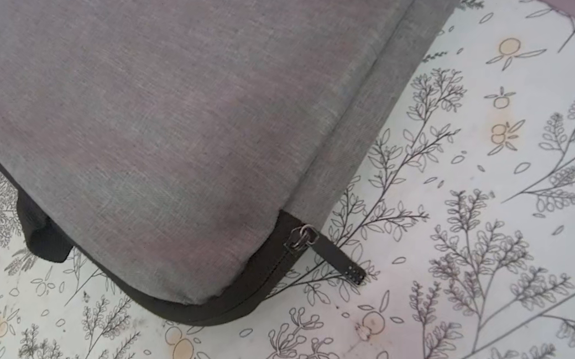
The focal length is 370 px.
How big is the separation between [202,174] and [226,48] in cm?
6.6

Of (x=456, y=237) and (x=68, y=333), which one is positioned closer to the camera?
(x=456, y=237)

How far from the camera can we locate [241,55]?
0.20 metres

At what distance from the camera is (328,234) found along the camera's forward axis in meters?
0.18

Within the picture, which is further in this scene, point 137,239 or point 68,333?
point 68,333

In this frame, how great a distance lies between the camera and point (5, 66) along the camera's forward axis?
0.849 feet

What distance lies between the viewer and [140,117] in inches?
7.68

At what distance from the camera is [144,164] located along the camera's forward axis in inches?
7.13

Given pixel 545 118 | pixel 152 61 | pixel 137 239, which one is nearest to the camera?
pixel 137 239

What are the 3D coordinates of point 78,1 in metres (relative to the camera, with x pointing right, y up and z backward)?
(-0.145, 0.113, -0.256)

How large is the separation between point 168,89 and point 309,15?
0.08m

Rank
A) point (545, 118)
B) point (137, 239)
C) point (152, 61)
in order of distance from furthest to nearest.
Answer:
point (152, 61)
point (545, 118)
point (137, 239)

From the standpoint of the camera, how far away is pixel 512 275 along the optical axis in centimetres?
16.2

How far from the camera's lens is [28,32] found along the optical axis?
0.27m

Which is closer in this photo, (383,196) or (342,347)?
(342,347)

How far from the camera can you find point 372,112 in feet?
0.60

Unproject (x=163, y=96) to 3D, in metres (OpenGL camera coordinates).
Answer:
(-0.066, 0.040, -0.196)

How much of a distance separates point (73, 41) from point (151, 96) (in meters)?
0.09

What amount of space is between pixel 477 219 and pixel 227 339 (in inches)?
4.96

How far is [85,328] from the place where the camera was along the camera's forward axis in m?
0.20

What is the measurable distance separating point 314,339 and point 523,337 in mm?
82

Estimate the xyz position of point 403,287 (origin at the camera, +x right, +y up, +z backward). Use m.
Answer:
(0.050, -0.045, -0.168)

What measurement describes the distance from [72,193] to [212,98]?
0.282 ft
